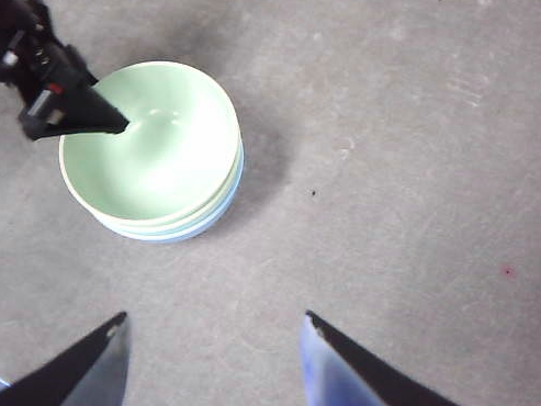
(1) Is the green bowl at (150, 175) further left than the gripper is? (yes/no)
Solution: yes
(2) What's the along-axis gap between the gripper tips and the green bowl at (150, 175) (cm)? A rough figure will do.
Solution: I'd say 31 centimetres.
